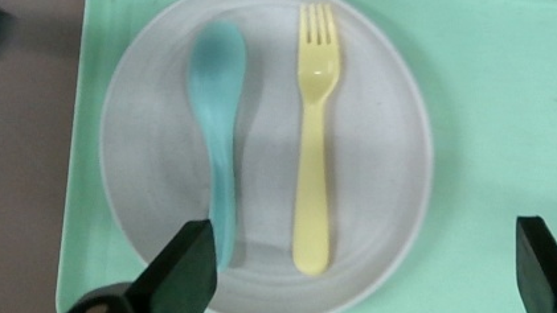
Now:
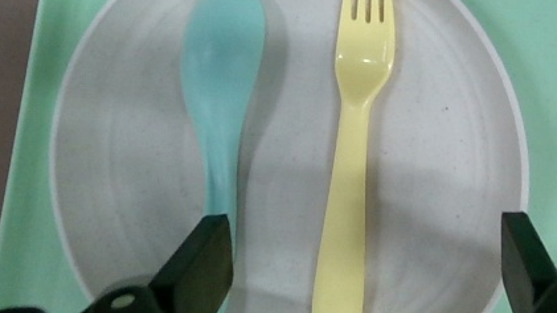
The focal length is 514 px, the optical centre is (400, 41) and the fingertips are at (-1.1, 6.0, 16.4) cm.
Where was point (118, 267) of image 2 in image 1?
[153, 230]
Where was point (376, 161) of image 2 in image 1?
[331, 144]
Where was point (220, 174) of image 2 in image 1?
[221, 161]
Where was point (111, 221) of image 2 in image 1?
[146, 199]
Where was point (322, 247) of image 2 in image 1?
[296, 209]
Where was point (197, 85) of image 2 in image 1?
[200, 97]
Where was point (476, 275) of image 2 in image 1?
[405, 220]
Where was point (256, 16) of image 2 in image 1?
[238, 45]
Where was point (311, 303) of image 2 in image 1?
[292, 248]
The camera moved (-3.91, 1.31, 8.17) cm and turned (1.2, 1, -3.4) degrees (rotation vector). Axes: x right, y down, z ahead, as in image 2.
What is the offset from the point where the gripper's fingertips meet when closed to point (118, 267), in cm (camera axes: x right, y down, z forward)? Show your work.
In image 1: (153, 230)
Lens distortion: small
Corrected for the turn = (153, 230) rotated by (-1.2, -1, 3.4) degrees = (129, 228)
Shift in y = 228 - 267 = -39 px
Pixels from centre = 228 - 41 = 187 px
Depth = (focal length * move down - pixels from centre * move ahead) / shift = (514 * 1.31 - 187 * 8.17) / (-39) = (673.34 - 1527.79) / (-39) = -854.45 / (-39) = 21.9 cm
Right of the camera ~ -12.1 cm
Down from the camera ~ 9.8 cm
From the fingertips = (right, down, depth) - fingertips = (-12.1, 9.8, 21.9) - (-1.1, 6.0, 16.4) = (-11.0, 3.8, 5.5) cm
If I closed now, would that point be between the fingertips? no
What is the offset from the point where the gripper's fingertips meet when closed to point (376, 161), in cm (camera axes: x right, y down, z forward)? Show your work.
In image 1: (331, 144)
Lens distortion: small
Corrected for the turn = (331, 144) rotated by (-1.2, -1, 3.4) degrees = (315, 151)
Shift in x = 315 - 376 = -61 px
Pixels from centre = 315 - 400 = -85 px
Depth = (focal length * move right - pixels from centre * move ahead) / shift = (514 * (-3.91) - (-85) * 8.17) / (-61) = (-2009.74 - (-694.45)) / (-61) = -1315.29 / (-61) = 21.6 cm
Right of the camera = (x - centre x) * depth / focal length = (376 - 400) * 21.6 / 514 = -1.0 cm
Down from the camera = (y - centre y) * depth / focal length = (161 - 41) * 21.6 / 514 = 5.0 cm
From the fingertips = (right, down, depth) - fingertips = (-1.0, 5.0, 21.6) - (-1.1, 6.0, 16.4) = (0.1, -1.0, 5.2) cm
If I closed now, would that point be between the fingertips? no
